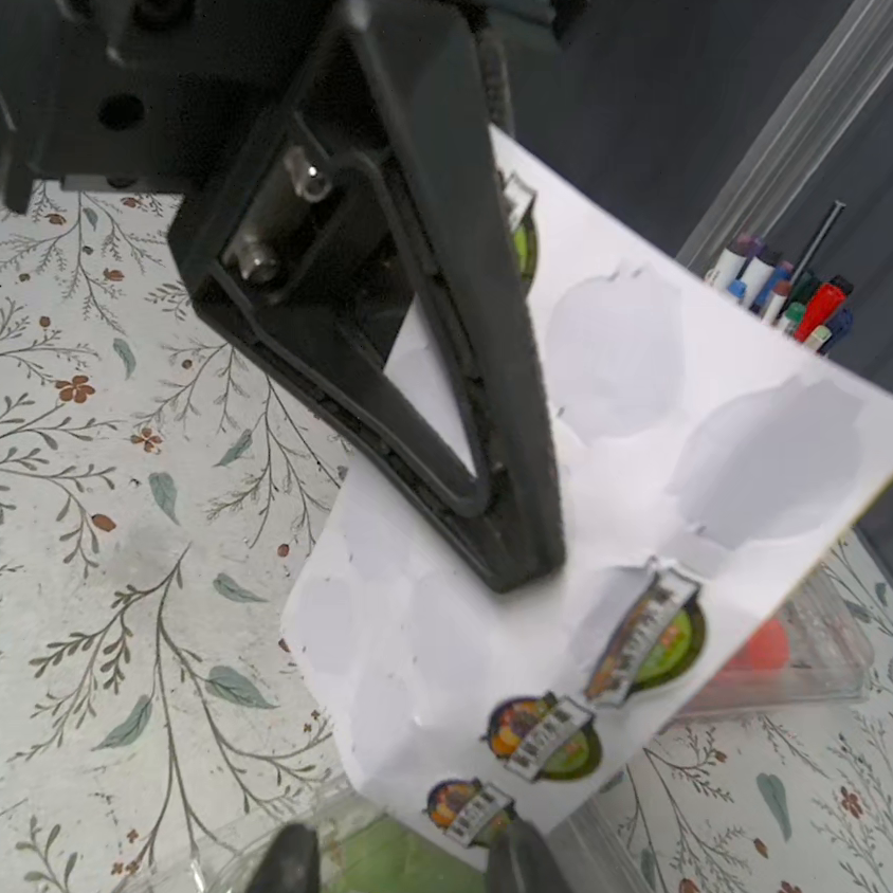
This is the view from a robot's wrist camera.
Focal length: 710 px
The real width of the sticker at (543, 740) is roughly 0.5 inches.
The sticker at (543, 740) is at a depth of 4.2 inches.
